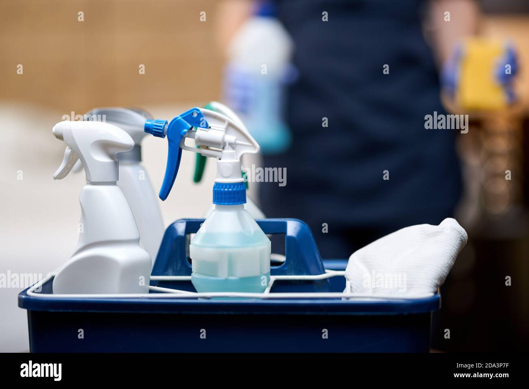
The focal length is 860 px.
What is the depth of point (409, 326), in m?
0.77
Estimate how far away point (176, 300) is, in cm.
77.0
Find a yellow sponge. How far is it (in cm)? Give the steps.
Position in the image: (481, 76)
Edges: (480, 110), (481, 38)
Apparent size = sqrt((481 - 480)^2 + (110 - 38)^2) = 72 px
Real size: about 11.3 cm
Depth = focal length * real size / apparent size = 860 * 11.3 / 72 = 135.0 cm
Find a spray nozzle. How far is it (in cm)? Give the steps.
Position in the image: (207, 141)
Edges: (145, 130), (258, 149)
Apparent size = sqrt((258 - 145)^2 + (149 - 130)^2) = 115 px
Real size: about 10.9 cm
Depth = focal length * real size / apparent size = 860 * 10.9 / 115 = 81.5 cm
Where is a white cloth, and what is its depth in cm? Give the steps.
Position in the image: (406, 261)
Edges: (344, 290), (466, 237)
Apparent size = sqrt((466 - 344)^2 + (290 - 237)^2) = 133 px
Real size: about 12.6 cm
Depth = focal length * real size / apparent size = 860 * 12.6 / 133 = 81.5 cm
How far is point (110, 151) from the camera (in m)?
0.82
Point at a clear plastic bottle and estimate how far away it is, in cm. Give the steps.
Position in the image: (230, 252)
Edges: (227, 205), (232, 290)
Apparent size = sqrt((232 - 227)^2 + (290 - 205)^2) = 85 px
Real size: about 8.1 cm
Depth = focal length * real size / apparent size = 860 * 8.1 / 85 = 82.0 cm
